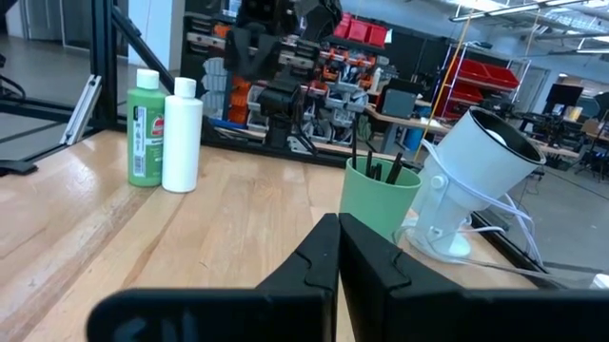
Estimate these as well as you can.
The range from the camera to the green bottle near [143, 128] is sixteen inches.
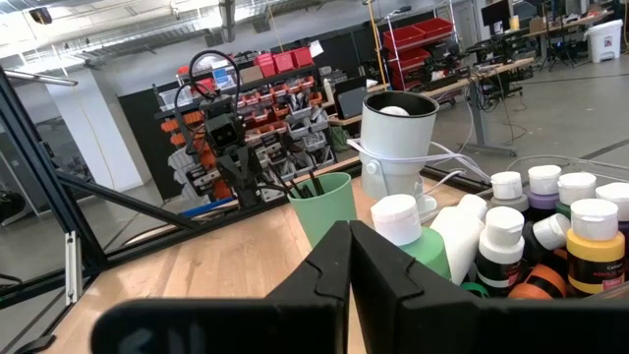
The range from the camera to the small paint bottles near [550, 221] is eleven inches.
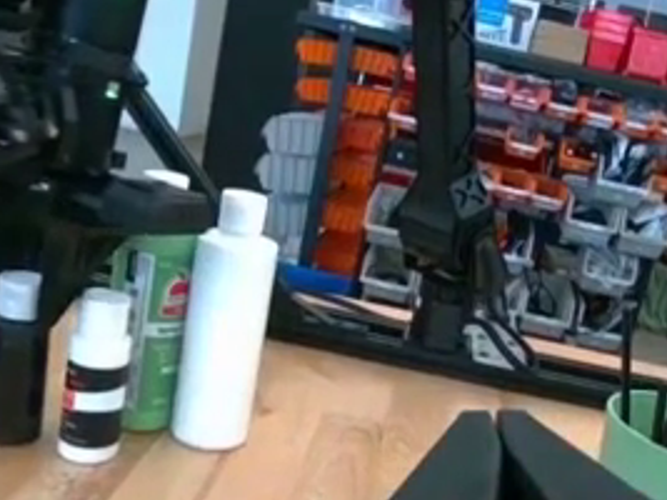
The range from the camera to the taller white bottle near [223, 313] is twenty inches.
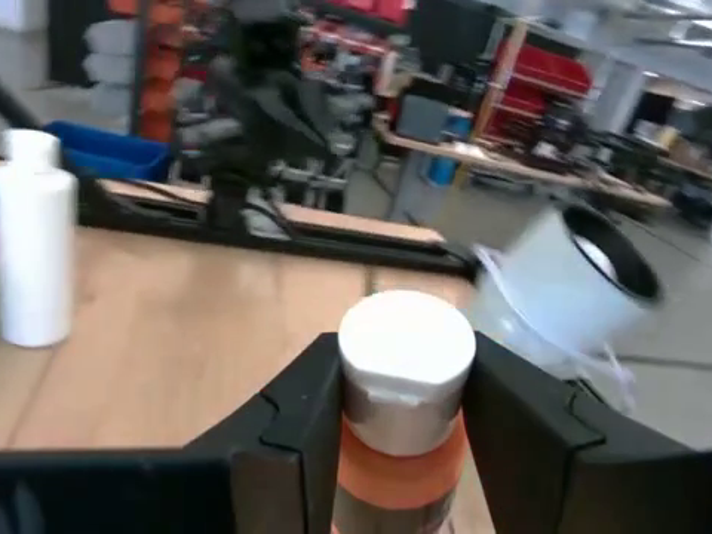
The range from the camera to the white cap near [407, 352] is four inches.
